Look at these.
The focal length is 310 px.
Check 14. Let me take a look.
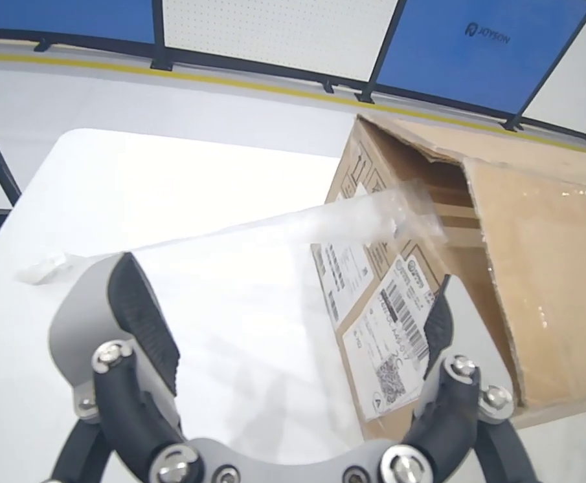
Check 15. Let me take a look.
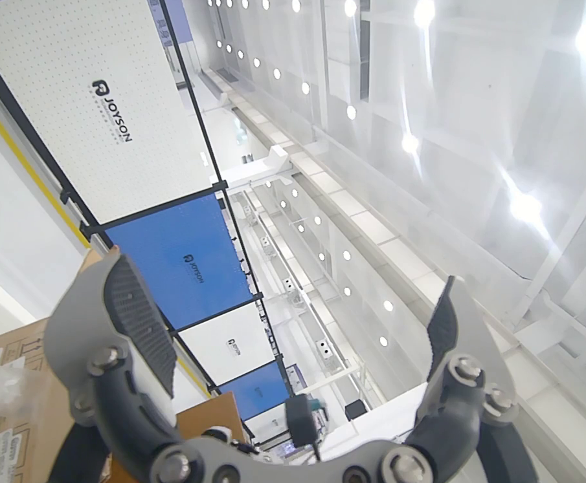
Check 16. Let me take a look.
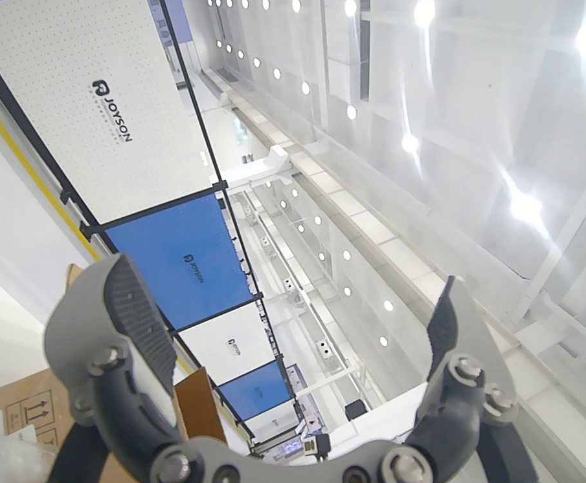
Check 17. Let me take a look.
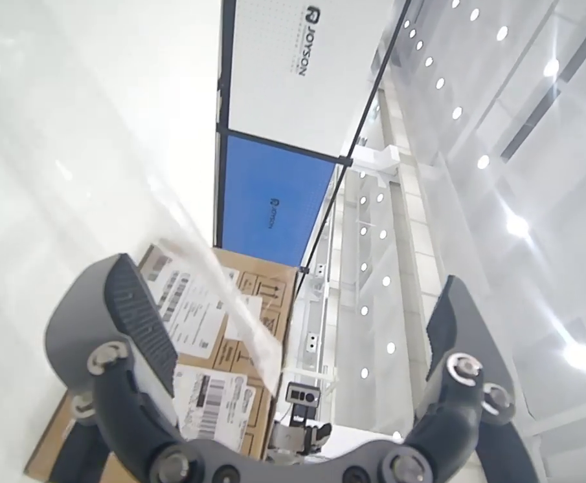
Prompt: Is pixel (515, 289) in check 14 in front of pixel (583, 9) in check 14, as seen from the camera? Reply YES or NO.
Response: YES

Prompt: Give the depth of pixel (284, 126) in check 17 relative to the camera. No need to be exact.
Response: approx. 2.5 m

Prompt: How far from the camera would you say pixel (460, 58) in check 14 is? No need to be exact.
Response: approx. 2.4 m

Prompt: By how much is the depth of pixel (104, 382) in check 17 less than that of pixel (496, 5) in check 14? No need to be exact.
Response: 2.1 m

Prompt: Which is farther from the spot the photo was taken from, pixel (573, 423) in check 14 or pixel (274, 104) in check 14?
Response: pixel (274, 104) in check 14

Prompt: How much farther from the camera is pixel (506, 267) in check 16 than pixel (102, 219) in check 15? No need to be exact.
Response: 2.3 m

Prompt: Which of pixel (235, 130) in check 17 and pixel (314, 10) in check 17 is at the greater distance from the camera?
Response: pixel (235, 130) in check 17

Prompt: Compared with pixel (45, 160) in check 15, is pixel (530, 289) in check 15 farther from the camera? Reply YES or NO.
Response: YES

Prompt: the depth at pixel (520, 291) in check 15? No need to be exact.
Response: approx. 4.7 m

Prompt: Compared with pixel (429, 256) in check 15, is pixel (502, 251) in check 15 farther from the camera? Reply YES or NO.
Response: NO

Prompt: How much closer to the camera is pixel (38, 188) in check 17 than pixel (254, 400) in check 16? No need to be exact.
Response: 4.4 m

